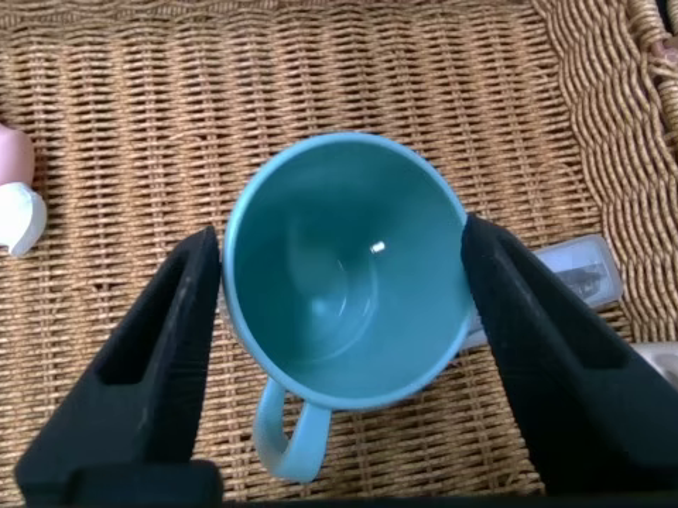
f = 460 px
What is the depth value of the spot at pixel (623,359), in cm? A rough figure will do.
8 cm from the camera.

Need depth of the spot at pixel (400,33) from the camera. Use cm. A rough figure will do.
About 27 cm.

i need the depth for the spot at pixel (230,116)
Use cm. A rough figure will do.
About 25 cm from the camera.

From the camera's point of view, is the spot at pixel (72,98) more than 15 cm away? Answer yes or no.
yes

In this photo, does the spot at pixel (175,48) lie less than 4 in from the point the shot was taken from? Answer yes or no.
no

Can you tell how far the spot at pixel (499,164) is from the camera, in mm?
Looks like 266 mm.

